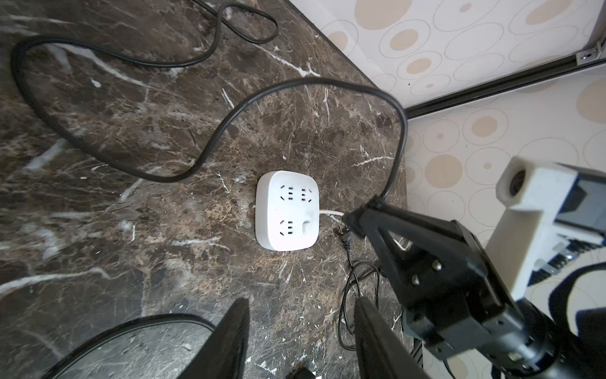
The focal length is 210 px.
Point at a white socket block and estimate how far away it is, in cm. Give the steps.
Position in the image: (286, 210)
Edge pixels: (287, 171), (287, 250)
Size in the image = 250 − 171 = 79 px
Physical size ≈ 9.6 cm
Distance from the camera = focal length × physical size ÷ size in the image = 210 × 9.6 ÷ 79 = 25.5 cm
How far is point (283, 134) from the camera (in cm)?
32.0
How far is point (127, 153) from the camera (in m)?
0.185
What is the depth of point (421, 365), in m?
0.686
